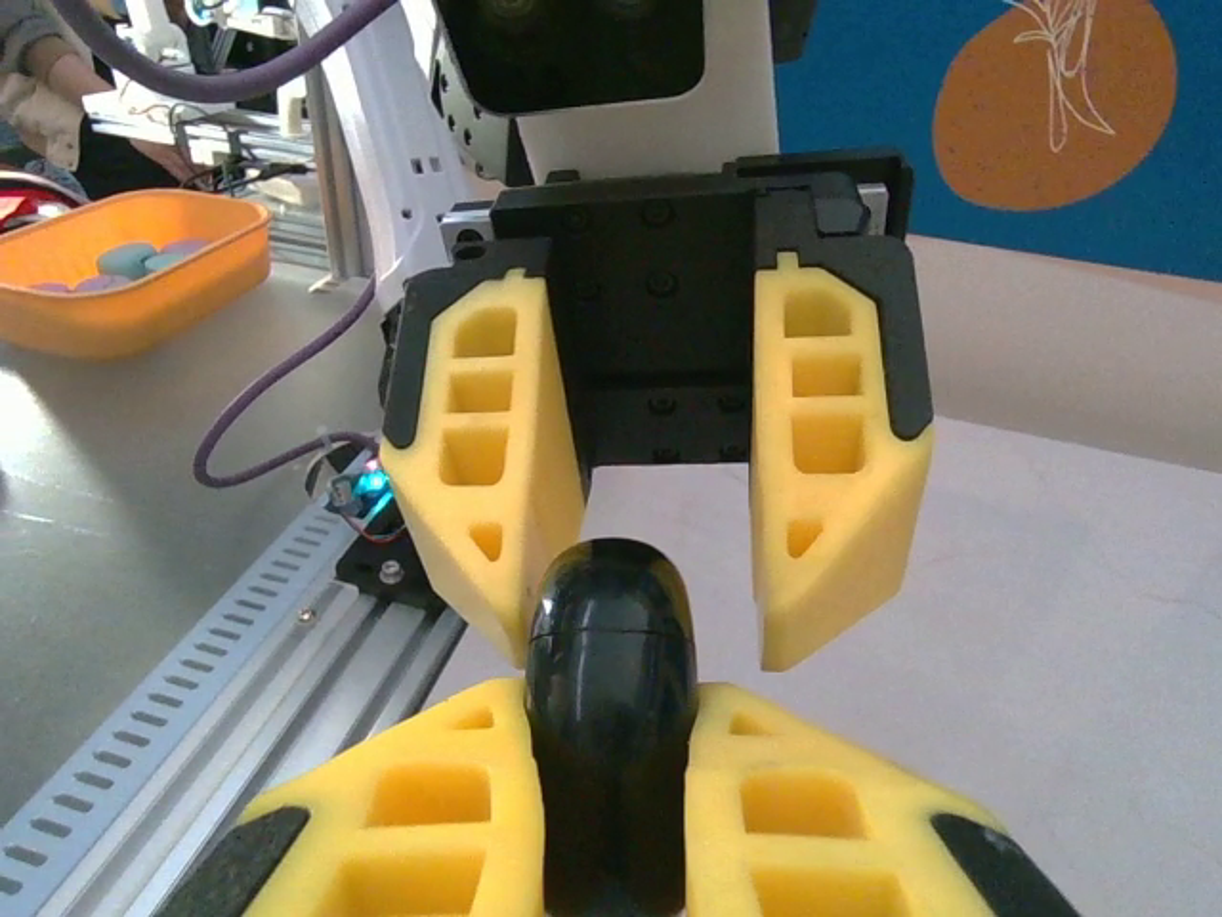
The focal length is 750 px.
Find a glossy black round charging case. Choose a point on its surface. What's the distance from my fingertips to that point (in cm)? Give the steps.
Where the fingertips would meet: pixel (618, 726), depth ≈ 9.4 cm
Glossy black round charging case: pixel (608, 669), depth ≈ 7.8 cm
Ahead = object depth - fingertip depth = 7.8 - 9.4 = -1.6 cm
Right of the fingertips ≈ -0.1 cm
Down from the fingertips ≈ -1.2 cm
Total distance = sqrt(ahead^2 + right^2 + down^2) = sqrt((-1.6)^2 + (-0.1)^2 + (-1.2)^2) = 2.0 cm
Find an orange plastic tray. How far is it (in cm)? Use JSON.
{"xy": [210, 258], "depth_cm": 64.0}
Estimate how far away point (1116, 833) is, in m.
0.34
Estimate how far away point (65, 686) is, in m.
0.36
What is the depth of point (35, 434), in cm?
51.8
